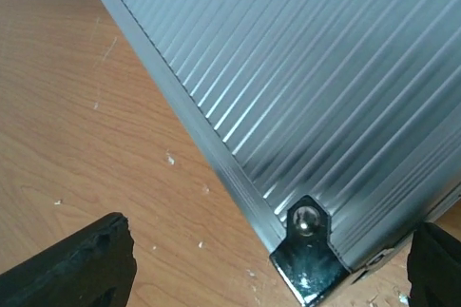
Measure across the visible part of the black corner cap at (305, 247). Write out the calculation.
Actual size ~ 1.7 cm
Edges: (287, 220), (335, 290)
Size in the image = sqrt((335 - 287)**2 + (290 - 220)**2) = 85 px
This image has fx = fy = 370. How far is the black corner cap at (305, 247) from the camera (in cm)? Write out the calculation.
Distance = focal length * actual size / size in the image = 370 * 1.7 / 85 = 7.4 cm
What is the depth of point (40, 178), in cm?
29.7
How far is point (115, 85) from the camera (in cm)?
24.8
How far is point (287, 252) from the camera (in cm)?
8.1
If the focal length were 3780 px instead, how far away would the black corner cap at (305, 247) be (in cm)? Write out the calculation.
Distance = focal length * actual size / size in the image = 3780 * 1.7 / 85 = 75.6 cm
